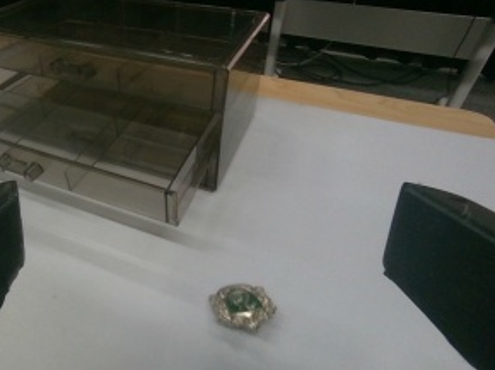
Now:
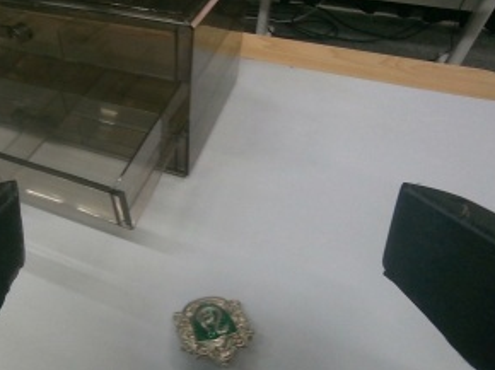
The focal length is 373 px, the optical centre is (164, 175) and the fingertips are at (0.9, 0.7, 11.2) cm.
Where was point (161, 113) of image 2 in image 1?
[199, 136]
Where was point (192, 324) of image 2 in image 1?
[225, 303]
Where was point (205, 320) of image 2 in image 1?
[236, 299]
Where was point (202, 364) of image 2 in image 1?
[233, 333]
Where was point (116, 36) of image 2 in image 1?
[158, 75]
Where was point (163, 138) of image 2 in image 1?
[198, 158]
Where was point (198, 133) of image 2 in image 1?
[225, 156]
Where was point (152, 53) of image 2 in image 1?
[181, 90]
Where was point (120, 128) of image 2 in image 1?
[161, 150]
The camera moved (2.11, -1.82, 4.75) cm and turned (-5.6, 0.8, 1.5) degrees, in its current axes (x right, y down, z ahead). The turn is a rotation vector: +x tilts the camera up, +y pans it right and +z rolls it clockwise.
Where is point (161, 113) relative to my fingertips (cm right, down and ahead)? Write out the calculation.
Match in image 1: (199, 136)
Lens distortion: small
Corrected for the turn = (199, 136) rotated by (5.6, -0.8, -1.5) degrees = (193, 98)
Shift in x = 193 - 161 = 32 px
Pixels from centre = 193 - 164 = 29 px
Depth = (focal length · move right - pixels from centre · move ahead) / shift = (373 · 2.11 - 29 · 4.75) / 32 = (787.03 - 137.75) / 32 = 649.28 / 32 = 20.3 cm
Right of the camera = (x - centre x) · depth / focal length = (161 - 164) · 20.3 / 373 = -0.2 cm
Down from the camera = (y - centre y) · depth / focal length = (113 - 175) · 20.3 / 373 = -3.4 cm
Offset = (right, down, depth) - fingertips = (-0.2, -3.4, 20.3) - (0.9, 0.7, 11.2) = (-1.1, -4.1, 9.1) cm
Would the fingertips close on that exact spot? no
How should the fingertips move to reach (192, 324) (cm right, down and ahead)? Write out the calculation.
Match in image 1: (225, 303)
Lens distortion: small
Corrected for the turn = (225, 303) rotated by (5.6, -0.8, -1.5) degrees = (221, 262)
Shift in y = 262 - 324 = -62 px
Pixels from centre = 262 - 175 = 87 px
Depth = (focal length · move down - pixels from centre · move ahead) / shift = (373 · (-1.82) - 87 · 4.75) / (-62) = (-678.86 - 413.25) / (-62) = -1092.11 / (-62) = 17.6 cm
Right of the camera = (x - centre x) · depth / focal length = (192 - 164) · 17.6 / 373 = 1.3 cm
Down from the camera = (y - centre y) · depth / focal length = (324 - 175) · 17.6 / 373 = 7.0 cm
Offset = (right, down, depth) - fingertips = (1.3, 7.0, 17.6) - (0.9, 0.7, 11.2) = (0.4, 6.3, 6.4) cm
Would the fingertips close on that exact spot? no
